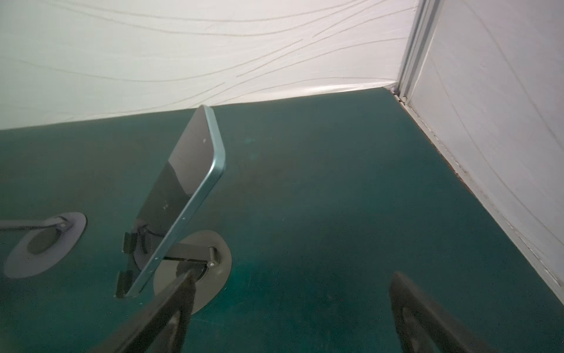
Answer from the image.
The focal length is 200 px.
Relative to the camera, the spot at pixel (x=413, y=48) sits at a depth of 42 centimetres.
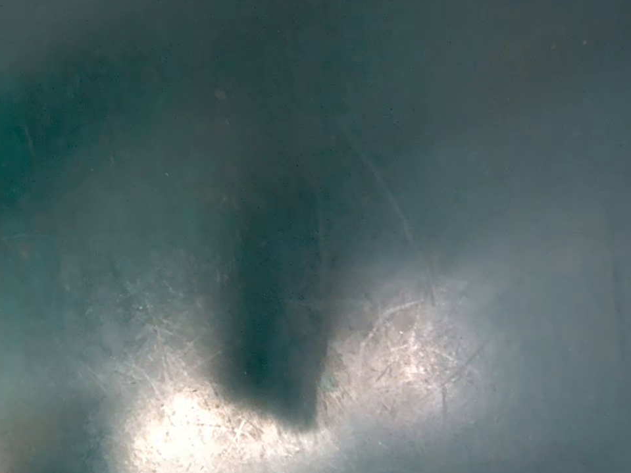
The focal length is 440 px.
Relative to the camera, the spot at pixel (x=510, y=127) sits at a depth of 18 centimetres.
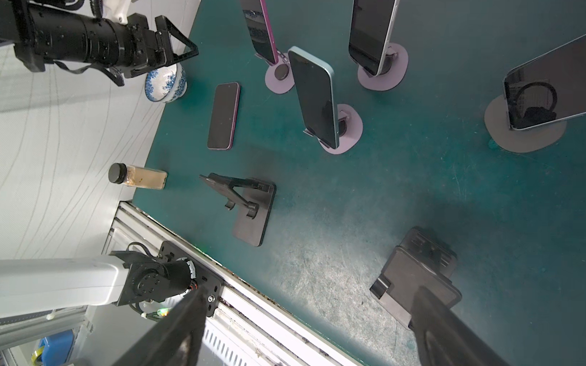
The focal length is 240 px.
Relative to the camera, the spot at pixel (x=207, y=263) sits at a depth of 53 centimetres.
